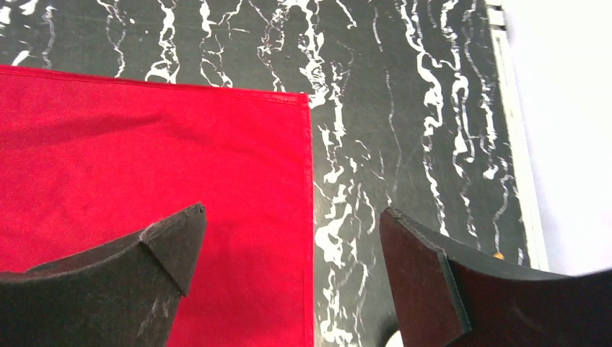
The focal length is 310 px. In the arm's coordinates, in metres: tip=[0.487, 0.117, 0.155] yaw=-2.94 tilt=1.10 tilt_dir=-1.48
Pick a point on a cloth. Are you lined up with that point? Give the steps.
Cloth: pixel (124, 150)
Spot straight below the gripper: (261, 228)
Gap right in the picture ≈ -0.116 m
Gap up in the picture ≈ 0.063 m
Picture right, in the arm's axes = (cos(yaw), sin(yaw)) = (cos(-2.94), sin(-2.94)) = (-0.980, -0.200)
Picture up, in the arm's axes = (-sin(yaw), cos(yaw)) = (0.200, -0.980)
Move = gap right × picture right + gap up × picture up = -0.116 × (-0.980, -0.200) + 0.063 × (0.200, -0.980) = (0.126, -0.039) m
Target = tip + move = (0.487, 0.117) + (0.126, -0.039) = (0.613, 0.078) m
Length of the move = √(0.126² + (-0.039)²) = 0.132 m
Lined up (within 0.02 m)? 0.132 ≥ 0.02, so no
